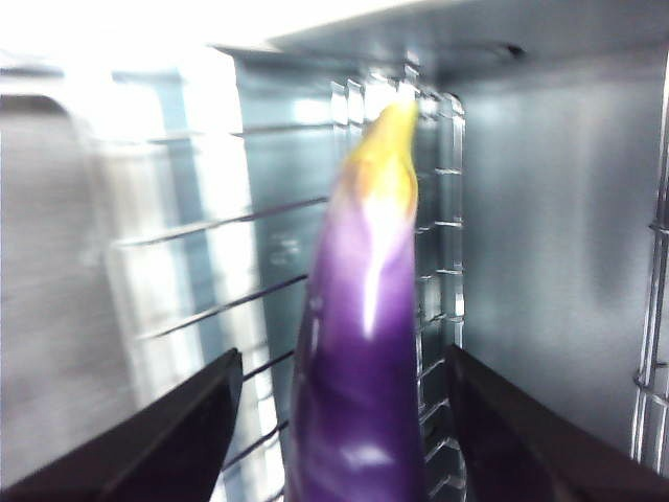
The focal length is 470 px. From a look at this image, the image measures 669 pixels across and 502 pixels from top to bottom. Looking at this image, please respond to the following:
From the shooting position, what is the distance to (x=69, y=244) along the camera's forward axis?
16.0cm

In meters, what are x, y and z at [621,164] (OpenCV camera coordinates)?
(0.121, -0.037, 0.206)

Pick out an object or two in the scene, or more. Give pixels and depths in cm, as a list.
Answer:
- eggplant [366,345]: 9.8 cm

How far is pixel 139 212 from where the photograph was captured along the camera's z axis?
6.94 inches

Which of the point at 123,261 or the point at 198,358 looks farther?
the point at 198,358

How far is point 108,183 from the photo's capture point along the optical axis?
167 mm

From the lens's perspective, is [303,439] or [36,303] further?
[36,303]

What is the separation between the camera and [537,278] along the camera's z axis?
0.779ft

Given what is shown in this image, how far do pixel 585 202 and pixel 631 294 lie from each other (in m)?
0.047

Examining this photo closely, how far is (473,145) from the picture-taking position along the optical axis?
23.5 cm

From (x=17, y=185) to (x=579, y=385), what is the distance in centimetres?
25.6

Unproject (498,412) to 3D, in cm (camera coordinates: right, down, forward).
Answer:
(2.8, 3.0, 8.7)

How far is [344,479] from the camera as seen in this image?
0.100 m

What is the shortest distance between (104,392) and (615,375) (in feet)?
0.748

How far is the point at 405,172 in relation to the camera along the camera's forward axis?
98 millimetres

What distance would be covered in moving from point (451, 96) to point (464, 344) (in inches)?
5.27

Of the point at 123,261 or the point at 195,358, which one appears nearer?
the point at 123,261

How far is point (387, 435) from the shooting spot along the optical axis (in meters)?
0.100
